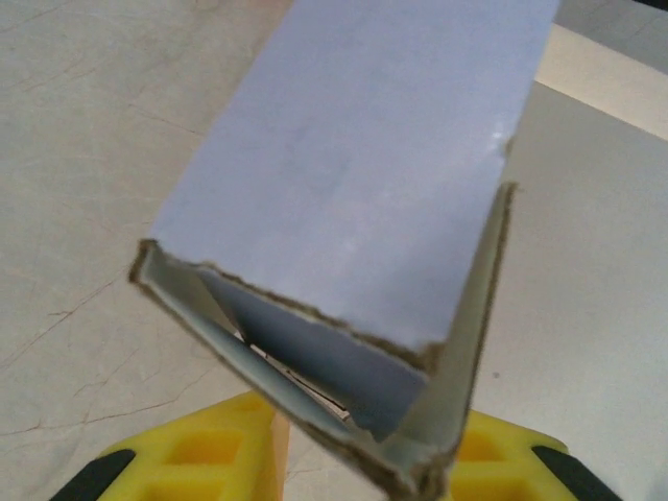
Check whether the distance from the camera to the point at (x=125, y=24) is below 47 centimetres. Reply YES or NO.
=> YES
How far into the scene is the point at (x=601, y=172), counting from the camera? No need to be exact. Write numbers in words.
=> Twenty-two centimetres
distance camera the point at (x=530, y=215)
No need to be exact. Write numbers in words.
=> Twenty centimetres
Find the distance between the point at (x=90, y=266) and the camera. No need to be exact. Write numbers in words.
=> Sixteen centimetres
